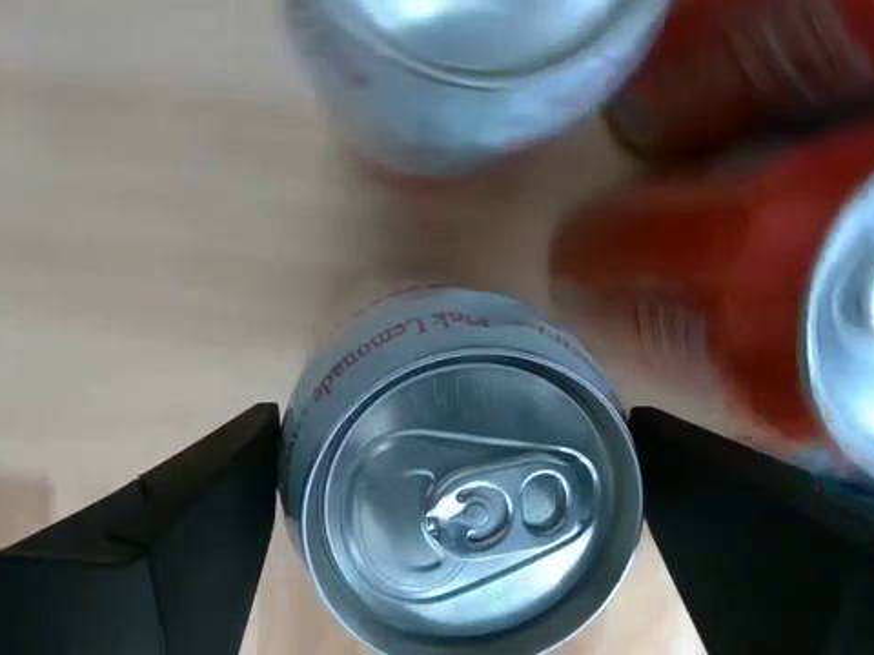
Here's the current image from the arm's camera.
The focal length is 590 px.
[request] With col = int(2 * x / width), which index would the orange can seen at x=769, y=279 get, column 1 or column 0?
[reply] column 1
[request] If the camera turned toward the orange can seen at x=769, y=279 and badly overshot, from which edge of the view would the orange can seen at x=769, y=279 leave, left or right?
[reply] left
